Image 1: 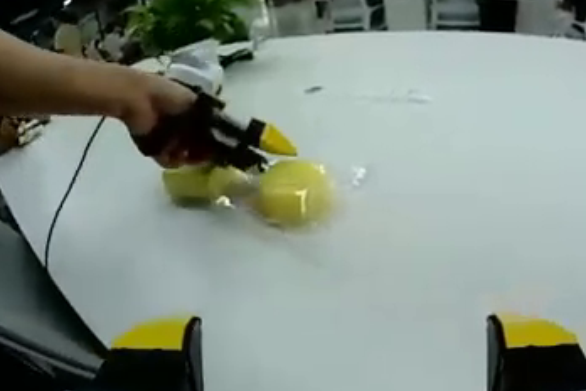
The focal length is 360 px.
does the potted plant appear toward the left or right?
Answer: left
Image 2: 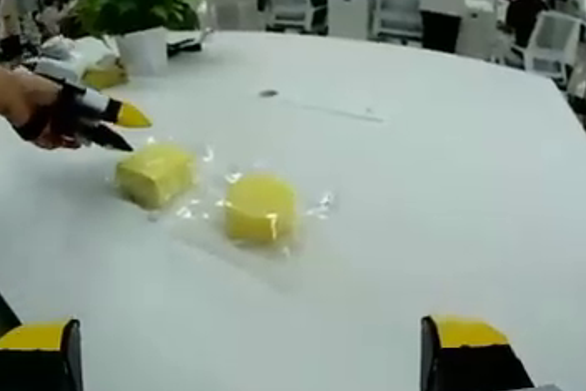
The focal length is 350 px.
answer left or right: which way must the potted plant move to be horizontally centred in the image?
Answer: right
